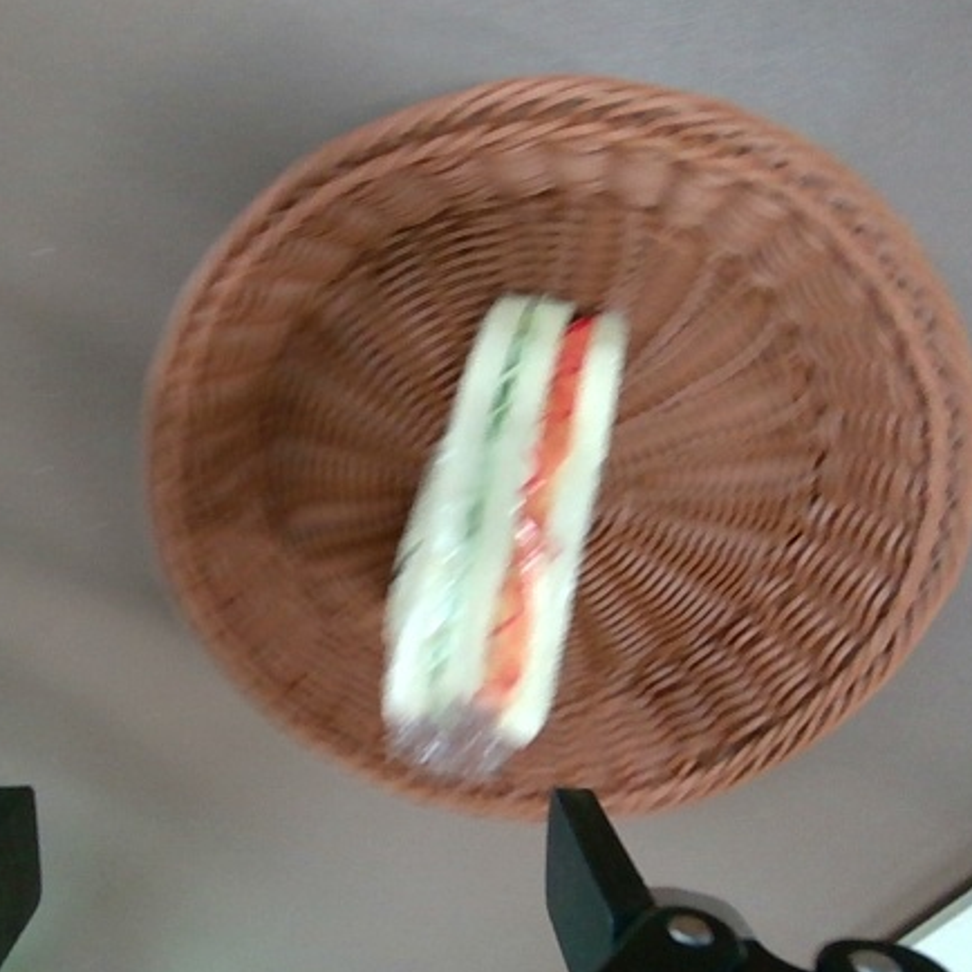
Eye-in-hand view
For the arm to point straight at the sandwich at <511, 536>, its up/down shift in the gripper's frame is 28 mm up.
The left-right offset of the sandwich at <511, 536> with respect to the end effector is 60 mm to the right.
